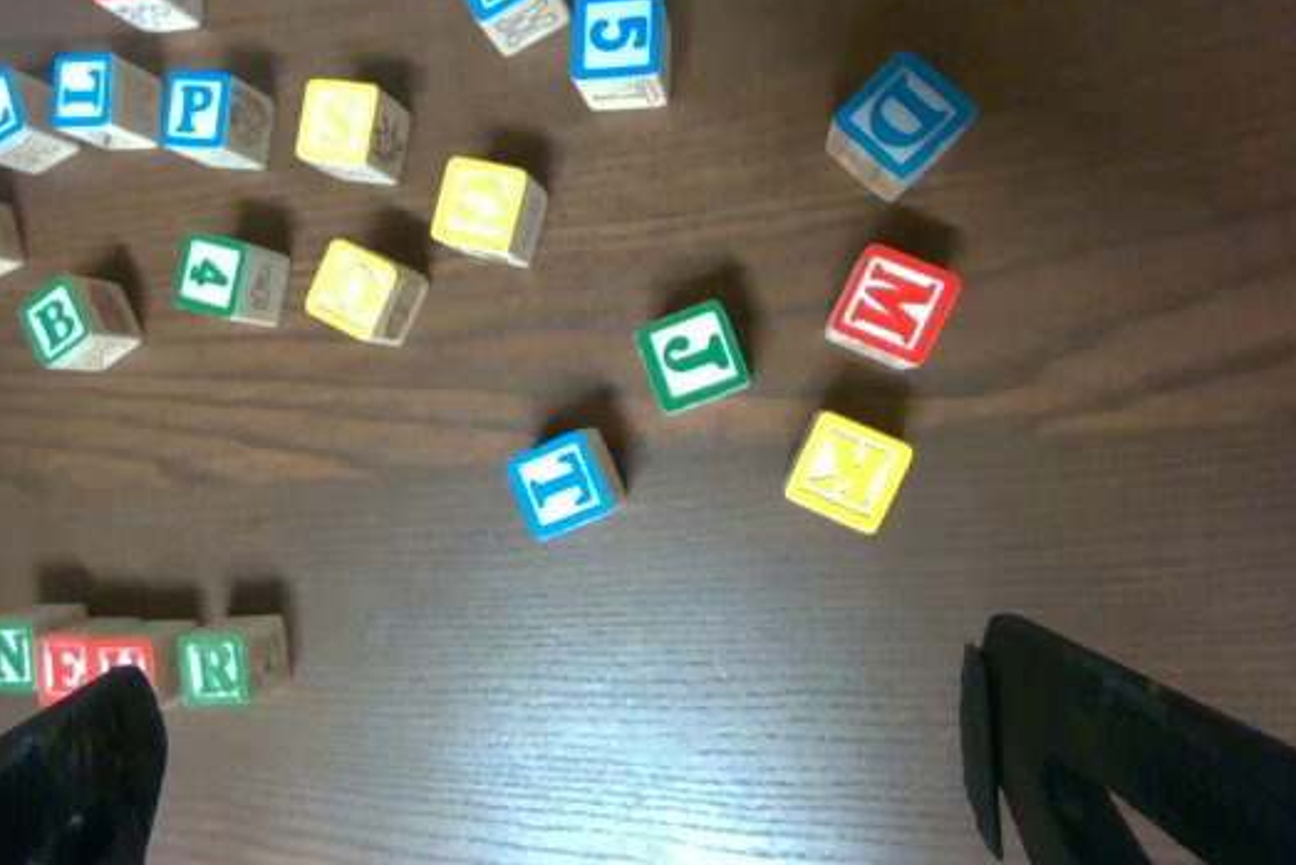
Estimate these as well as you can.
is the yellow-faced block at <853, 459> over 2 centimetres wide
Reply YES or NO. YES
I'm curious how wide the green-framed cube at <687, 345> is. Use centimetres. 3.0 centimetres
